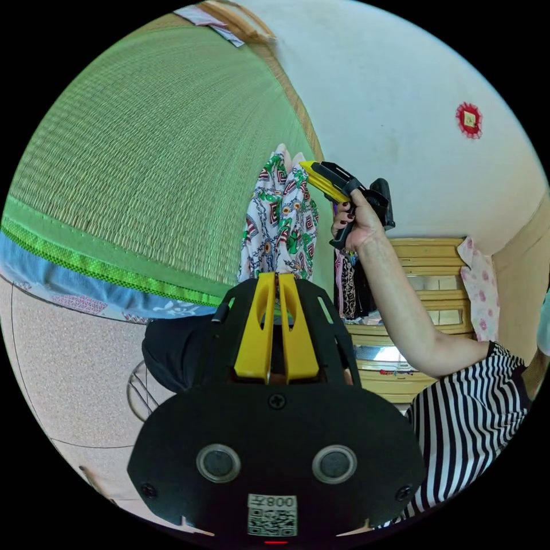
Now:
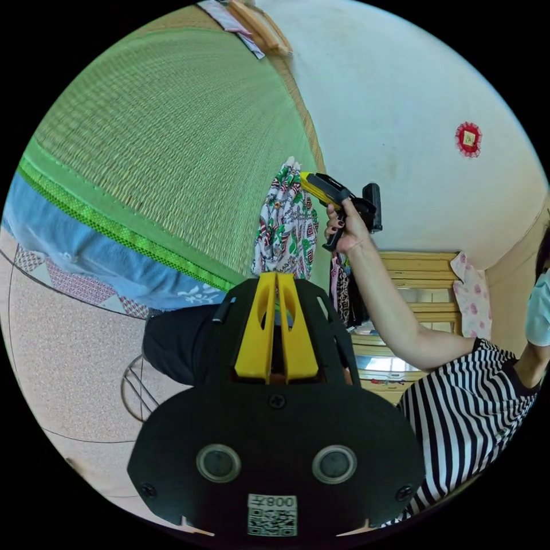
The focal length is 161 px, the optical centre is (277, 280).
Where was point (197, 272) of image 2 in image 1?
[162, 289]
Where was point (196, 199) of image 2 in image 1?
[155, 203]
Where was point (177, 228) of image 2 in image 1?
[132, 241]
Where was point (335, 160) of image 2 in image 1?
[332, 144]
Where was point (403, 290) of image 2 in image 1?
[410, 278]
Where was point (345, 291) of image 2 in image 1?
[350, 282]
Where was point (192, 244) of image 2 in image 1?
[152, 256]
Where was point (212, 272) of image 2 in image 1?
[183, 286]
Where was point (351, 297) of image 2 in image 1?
[357, 288]
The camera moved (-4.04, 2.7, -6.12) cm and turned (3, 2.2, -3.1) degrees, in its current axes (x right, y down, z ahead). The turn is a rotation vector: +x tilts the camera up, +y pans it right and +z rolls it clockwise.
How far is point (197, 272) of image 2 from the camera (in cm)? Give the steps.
In image 1: (162, 289)
Lens distortion: too large to triangulate
Depth ≈ 25.5 cm
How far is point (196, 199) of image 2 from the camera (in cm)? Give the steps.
In image 1: (155, 203)
Lens distortion: too large to triangulate
Depth ≈ 24.5 cm
